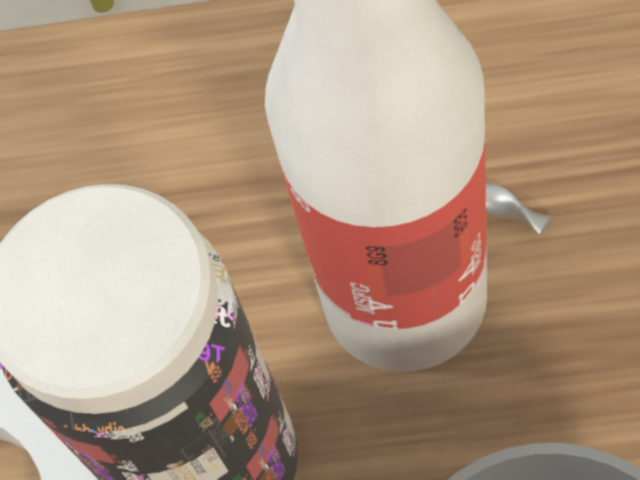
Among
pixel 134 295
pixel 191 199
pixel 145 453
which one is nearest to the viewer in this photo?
pixel 134 295

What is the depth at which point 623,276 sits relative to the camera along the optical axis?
0.477 metres

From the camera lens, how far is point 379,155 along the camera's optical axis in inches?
13.38

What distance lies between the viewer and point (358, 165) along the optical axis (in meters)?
0.343

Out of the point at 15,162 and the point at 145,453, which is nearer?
the point at 145,453

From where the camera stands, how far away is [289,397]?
47.1cm

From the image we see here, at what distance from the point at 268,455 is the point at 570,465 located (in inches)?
3.83

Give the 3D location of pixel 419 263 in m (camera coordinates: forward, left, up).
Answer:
(0.392, -0.030, -0.007)

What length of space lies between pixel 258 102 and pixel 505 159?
0.101 metres

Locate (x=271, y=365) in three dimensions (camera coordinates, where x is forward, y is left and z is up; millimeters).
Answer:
(478, 18, -45)

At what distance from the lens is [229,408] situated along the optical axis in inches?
14.14

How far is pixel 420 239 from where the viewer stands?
14.92 inches

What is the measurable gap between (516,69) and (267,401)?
0.194m

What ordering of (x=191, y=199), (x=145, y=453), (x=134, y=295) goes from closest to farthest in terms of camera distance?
(x=134, y=295)
(x=145, y=453)
(x=191, y=199)

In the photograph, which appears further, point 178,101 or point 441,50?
point 178,101

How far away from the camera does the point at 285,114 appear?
1.140 ft

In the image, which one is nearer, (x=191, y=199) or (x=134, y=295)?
(x=134, y=295)

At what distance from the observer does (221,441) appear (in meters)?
0.368

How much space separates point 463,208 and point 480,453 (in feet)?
0.365

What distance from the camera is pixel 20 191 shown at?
1.715ft

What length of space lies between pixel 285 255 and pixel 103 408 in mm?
181

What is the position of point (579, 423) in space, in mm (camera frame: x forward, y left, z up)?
(455, -89, -63)

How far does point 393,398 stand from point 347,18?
195 mm
